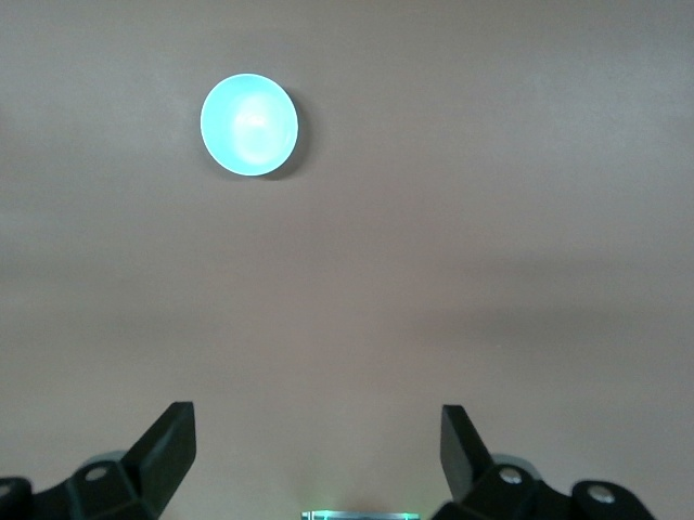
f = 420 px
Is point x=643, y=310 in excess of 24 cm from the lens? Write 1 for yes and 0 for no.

1

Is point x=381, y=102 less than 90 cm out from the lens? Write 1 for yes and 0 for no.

1

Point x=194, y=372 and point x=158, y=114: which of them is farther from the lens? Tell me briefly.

Point x=194, y=372 is the more distant one.

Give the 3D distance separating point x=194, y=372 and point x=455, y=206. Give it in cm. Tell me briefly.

approx 45.7 cm

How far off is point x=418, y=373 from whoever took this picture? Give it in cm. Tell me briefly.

It's 62.9 cm away.

